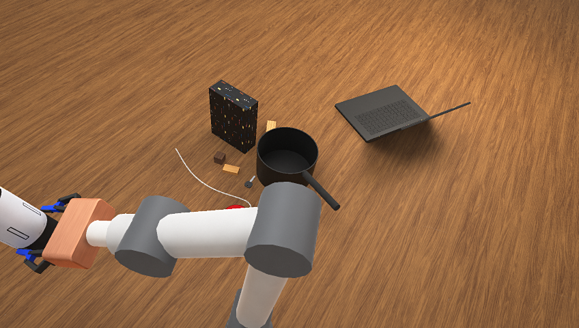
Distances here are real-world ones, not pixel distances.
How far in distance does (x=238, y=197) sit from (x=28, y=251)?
0.626 metres

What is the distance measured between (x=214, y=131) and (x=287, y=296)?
63.9 cm

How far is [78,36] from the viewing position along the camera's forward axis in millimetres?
1660

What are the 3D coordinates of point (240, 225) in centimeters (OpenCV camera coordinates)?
(-6.8, 8.5, 53.1)

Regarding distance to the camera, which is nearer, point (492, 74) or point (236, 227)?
point (236, 227)

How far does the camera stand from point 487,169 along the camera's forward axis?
1.430 metres

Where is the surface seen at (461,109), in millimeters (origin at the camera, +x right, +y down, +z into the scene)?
(739, -233, 1636)

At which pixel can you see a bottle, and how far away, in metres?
[23, 223], 0.667 metres

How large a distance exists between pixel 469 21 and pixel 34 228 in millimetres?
2251

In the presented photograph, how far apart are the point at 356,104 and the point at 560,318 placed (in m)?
0.967

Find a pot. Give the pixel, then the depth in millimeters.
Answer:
(289,158), 1350 millimeters

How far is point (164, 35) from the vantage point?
173.3 centimetres

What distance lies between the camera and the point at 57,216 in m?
1.118

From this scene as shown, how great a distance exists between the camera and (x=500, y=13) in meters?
2.237

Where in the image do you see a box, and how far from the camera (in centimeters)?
(233, 115), 124.1 centimeters

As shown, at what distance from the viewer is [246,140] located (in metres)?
1.299

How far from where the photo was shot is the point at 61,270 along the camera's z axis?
1020 millimetres

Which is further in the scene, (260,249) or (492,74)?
(492,74)

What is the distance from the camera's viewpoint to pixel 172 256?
0.594 m

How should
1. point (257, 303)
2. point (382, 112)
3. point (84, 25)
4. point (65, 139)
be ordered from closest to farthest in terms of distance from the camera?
point (257, 303)
point (65, 139)
point (382, 112)
point (84, 25)
